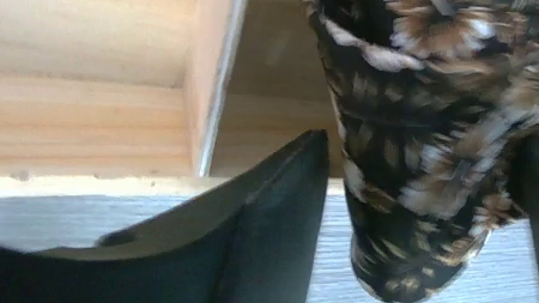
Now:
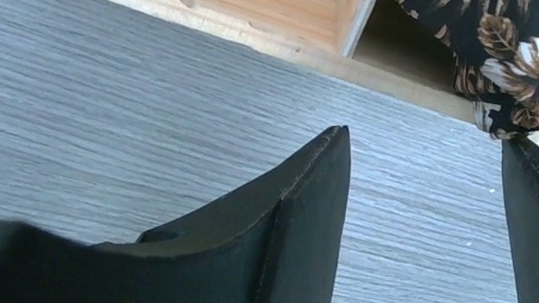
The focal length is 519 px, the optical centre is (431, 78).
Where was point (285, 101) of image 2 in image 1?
hidden
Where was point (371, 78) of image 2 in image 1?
hidden
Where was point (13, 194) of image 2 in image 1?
out of view
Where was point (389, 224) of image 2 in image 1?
hidden
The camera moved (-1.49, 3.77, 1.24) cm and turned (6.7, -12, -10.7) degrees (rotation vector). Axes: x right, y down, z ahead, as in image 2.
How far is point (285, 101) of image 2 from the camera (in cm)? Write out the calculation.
Same point in image 1: hidden, so can't triangulate
Depth by eye ≈ 18.4 cm
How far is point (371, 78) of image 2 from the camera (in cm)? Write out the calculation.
Same point in image 1: hidden, so can't triangulate
Depth by eye ≈ 13.0 cm
